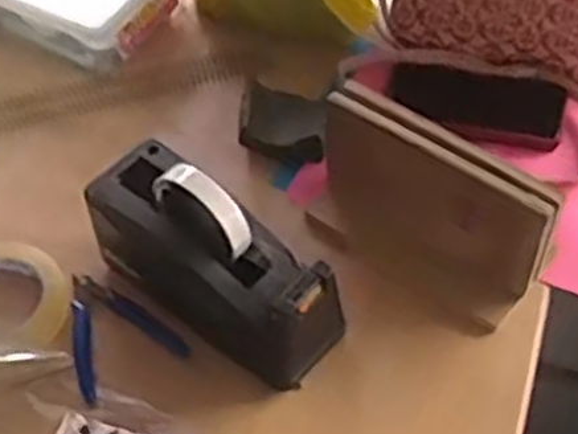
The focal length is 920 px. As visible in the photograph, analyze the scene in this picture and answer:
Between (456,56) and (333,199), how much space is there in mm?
246

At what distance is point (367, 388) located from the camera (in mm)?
707

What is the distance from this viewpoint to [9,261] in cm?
77.9

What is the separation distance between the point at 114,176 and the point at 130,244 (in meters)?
0.055

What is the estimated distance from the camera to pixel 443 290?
2.447 feet

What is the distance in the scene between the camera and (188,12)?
1034 millimetres

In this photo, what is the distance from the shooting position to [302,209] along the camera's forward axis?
81.7cm

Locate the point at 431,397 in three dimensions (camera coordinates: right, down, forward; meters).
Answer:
(0.112, 0.142, 0.704)

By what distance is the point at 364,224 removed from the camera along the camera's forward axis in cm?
79.0

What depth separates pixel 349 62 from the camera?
911 mm

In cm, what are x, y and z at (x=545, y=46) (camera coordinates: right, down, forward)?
(24.9, -16.2, 90.7)

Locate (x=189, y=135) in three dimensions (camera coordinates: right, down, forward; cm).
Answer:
(-9.2, -7.4, 87.7)

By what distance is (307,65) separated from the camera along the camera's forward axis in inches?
38.10

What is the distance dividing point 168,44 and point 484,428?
22.39 inches

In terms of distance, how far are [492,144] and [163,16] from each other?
1.242 ft

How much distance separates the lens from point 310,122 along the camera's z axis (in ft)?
2.823
